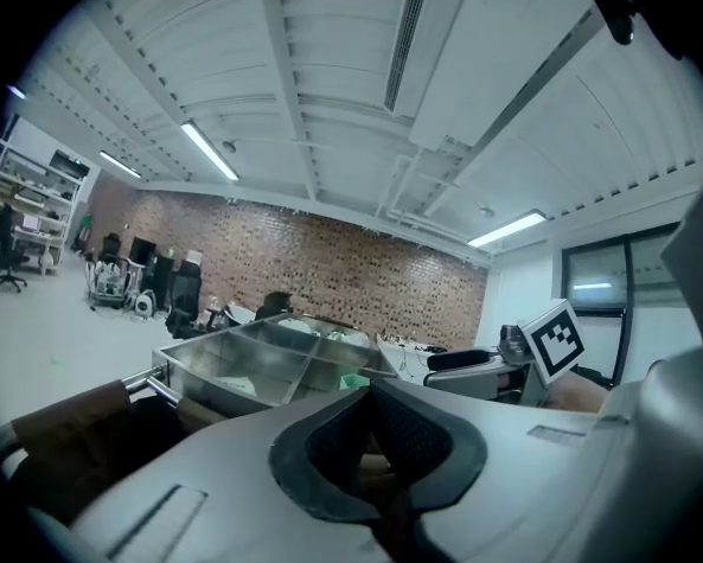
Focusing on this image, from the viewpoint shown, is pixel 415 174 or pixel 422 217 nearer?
pixel 415 174

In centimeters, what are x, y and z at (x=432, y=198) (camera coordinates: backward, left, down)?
(-210.4, -104.4, -110.0)

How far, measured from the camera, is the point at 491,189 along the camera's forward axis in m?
1.62

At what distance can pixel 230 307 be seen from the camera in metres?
2.29

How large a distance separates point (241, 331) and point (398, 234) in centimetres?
262.7

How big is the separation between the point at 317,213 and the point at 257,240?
1.06 metres

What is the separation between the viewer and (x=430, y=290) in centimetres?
275.8

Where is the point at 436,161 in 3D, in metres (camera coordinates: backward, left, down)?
(-1.602, -0.896, -1.297)

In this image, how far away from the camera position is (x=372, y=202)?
2.77m

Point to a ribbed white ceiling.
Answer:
(337,56)

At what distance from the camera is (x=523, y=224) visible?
55.04 inches

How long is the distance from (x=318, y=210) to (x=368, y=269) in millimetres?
1251

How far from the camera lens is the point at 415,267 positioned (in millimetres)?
2775

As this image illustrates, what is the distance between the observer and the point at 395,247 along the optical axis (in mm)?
2792

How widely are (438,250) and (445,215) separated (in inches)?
24.52

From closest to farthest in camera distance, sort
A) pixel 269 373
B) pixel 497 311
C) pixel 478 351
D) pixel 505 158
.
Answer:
pixel 478 351
pixel 269 373
pixel 505 158
pixel 497 311

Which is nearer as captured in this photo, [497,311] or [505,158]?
[505,158]

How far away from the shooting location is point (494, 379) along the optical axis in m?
0.13
